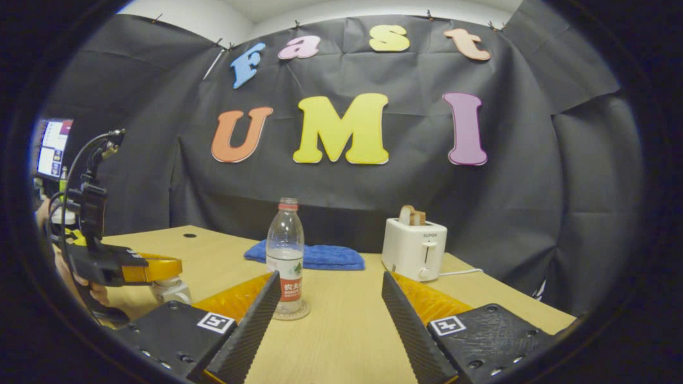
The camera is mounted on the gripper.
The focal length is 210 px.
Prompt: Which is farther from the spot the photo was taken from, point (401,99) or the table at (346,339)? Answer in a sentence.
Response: Ranking point (401,99) and the table at (346,339) by depth, the farther comes out as point (401,99).

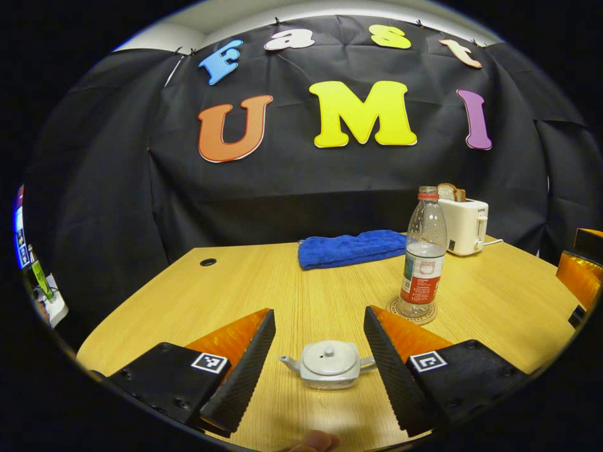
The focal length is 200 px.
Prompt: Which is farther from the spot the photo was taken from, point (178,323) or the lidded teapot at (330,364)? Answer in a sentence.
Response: Ranking point (178,323) and the lidded teapot at (330,364) by depth, the farther comes out as point (178,323).

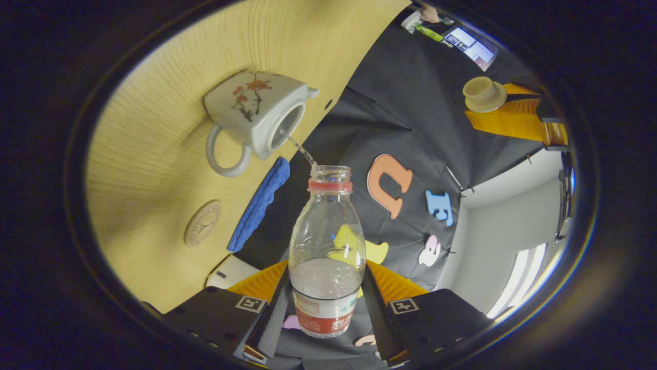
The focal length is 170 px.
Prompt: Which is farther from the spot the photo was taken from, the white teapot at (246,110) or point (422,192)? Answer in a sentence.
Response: Ranking the white teapot at (246,110) and point (422,192) by depth, the farther comes out as point (422,192).

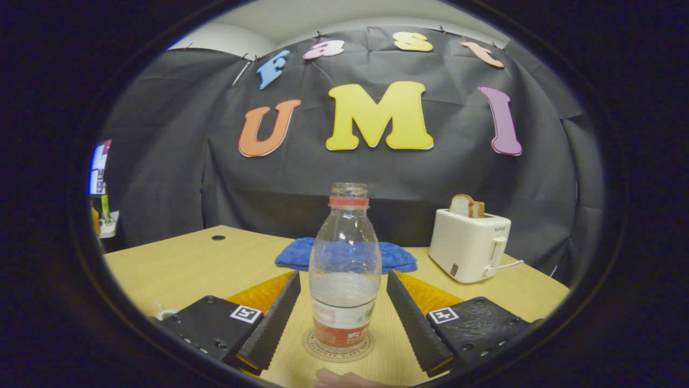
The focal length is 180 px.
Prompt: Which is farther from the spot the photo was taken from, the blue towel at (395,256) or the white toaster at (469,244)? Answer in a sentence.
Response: Ranking the blue towel at (395,256) and the white toaster at (469,244) by depth, the farther comes out as the blue towel.

